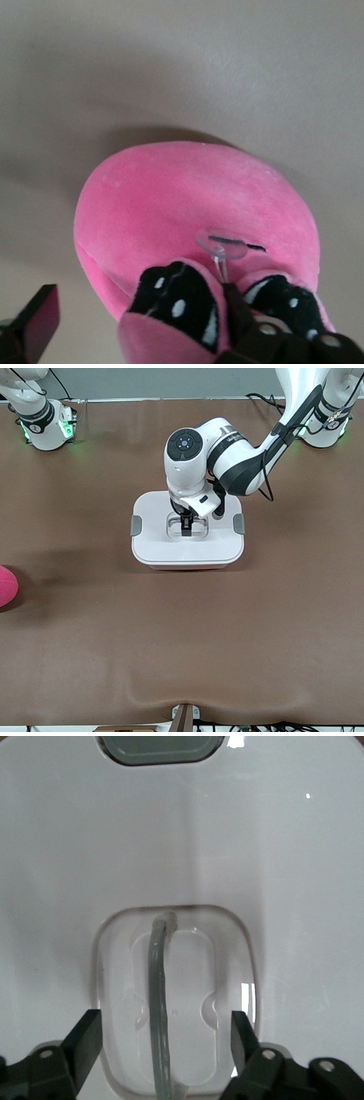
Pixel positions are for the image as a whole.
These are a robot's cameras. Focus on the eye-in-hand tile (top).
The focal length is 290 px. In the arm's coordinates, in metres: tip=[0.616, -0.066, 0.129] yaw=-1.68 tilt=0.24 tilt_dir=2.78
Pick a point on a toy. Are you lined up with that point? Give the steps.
Toy: pixel (195, 206)
Going straight down, the gripper lands at: (139, 289)
Error right in the picture ≈ 0.033 m
Error up in the picture ≈ 0.033 m
Picture right, in the arm's axes = (cos(yaw), sin(yaw)) = (cos(-1.68), sin(-1.68)) = (-0.109, -0.994)
Picture up, in the arm's axes = (-sin(yaw), cos(yaw)) = (0.994, -0.109)
Move = error right × picture right + error up × picture up = 0.033 × (-0.109, -0.994) + 0.033 × (0.994, -0.109) = (0.029, -0.036) m
Goal = tip + move = (0.616, -0.066) + (0.029, -0.036) = (0.645, -0.102) m
Distance to move = √(0.029² + (-0.036)²) = 0.046 m
Lined up (within 0.02 m)? 0.046 ≥ 0.02, so no
